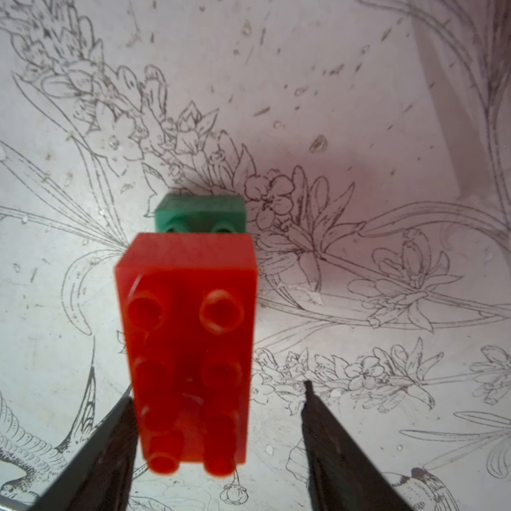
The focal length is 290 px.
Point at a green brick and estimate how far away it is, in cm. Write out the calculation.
Location: (185, 213)
Edge pixels: (155, 213), (245, 213)
Size in pixels = 245 − 155 = 90 px
Real size ≈ 3.2 cm
Depth = focal length × real size ÷ size in pixels = 290 × 3.2 ÷ 90 = 10.3 cm
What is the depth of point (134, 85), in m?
0.100
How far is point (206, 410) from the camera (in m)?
0.078
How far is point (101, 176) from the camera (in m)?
0.112
